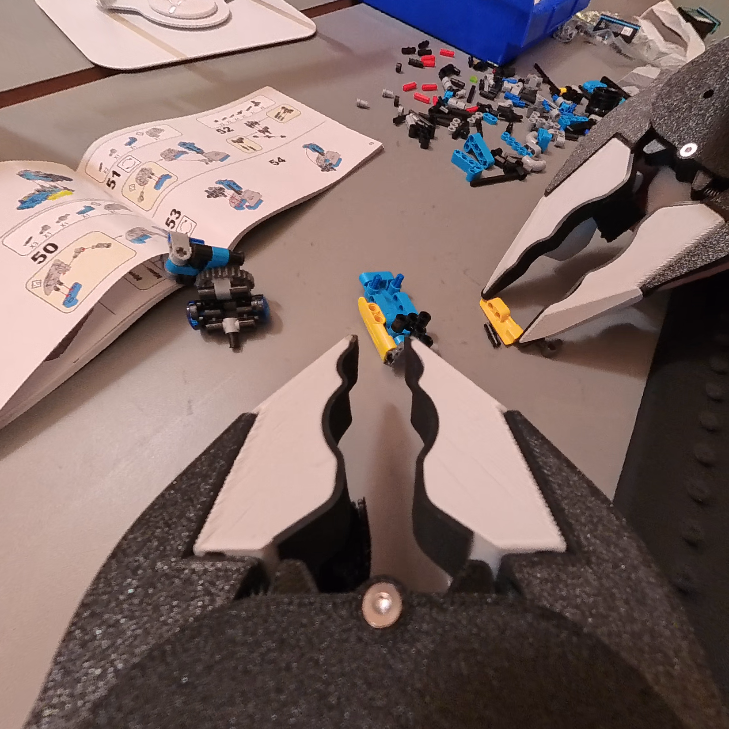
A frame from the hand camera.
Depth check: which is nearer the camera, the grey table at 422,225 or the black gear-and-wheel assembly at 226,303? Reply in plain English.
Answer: For the grey table at 422,225 versus the black gear-and-wheel assembly at 226,303, closer to the camera is the black gear-and-wheel assembly.
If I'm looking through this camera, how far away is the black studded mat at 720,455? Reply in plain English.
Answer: The depth at the black studded mat at 720,455 is 16.5 cm.
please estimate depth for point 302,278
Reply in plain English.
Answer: The camera sees point 302,278 at a depth of 22.9 cm.
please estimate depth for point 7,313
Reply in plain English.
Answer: The distance between the lens and point 7,313 is 17.3 cm.
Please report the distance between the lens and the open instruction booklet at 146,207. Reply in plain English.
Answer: The estimated depth of the open instruction booklet at 146,207 from the camera is 23.8 cm.
